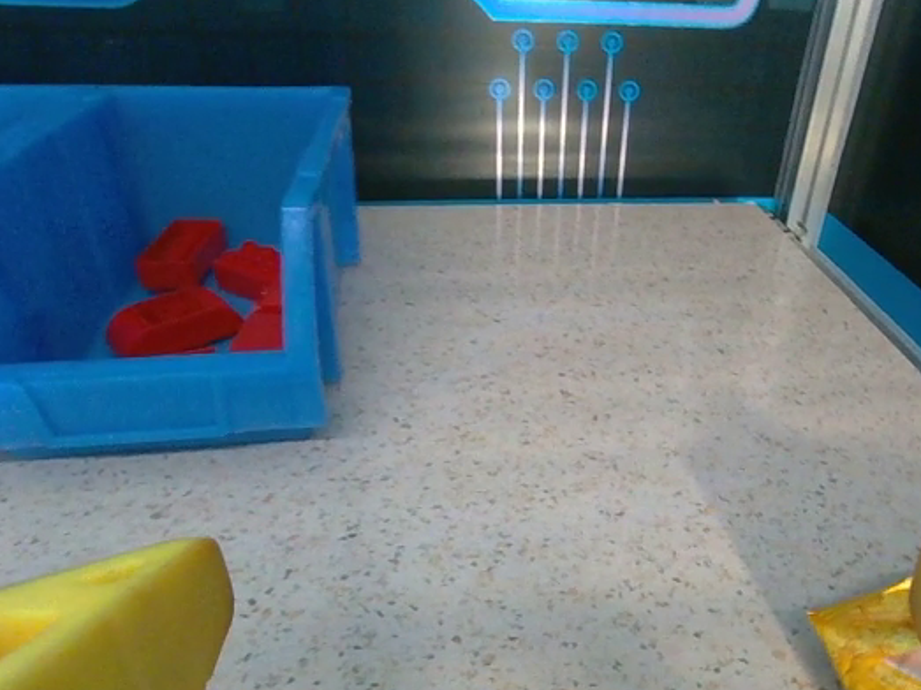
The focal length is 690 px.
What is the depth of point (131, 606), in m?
0.074
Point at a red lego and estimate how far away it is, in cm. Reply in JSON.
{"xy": [175, 263], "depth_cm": 41.3}
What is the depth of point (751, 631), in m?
0.251
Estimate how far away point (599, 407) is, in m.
0.357
